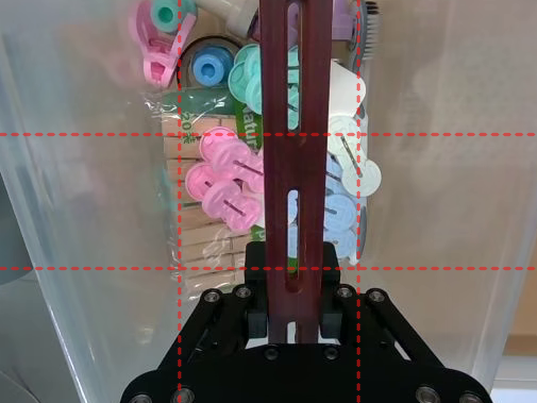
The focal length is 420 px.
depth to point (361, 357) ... 12.2cm
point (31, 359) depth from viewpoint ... 121.9cm
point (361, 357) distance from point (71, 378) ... 138.4cm
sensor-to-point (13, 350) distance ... 120.9cm
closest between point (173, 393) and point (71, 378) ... point (173, 393)
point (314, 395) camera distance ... 11.1cm
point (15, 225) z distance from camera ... 37.9cm
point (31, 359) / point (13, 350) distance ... 5.9cm
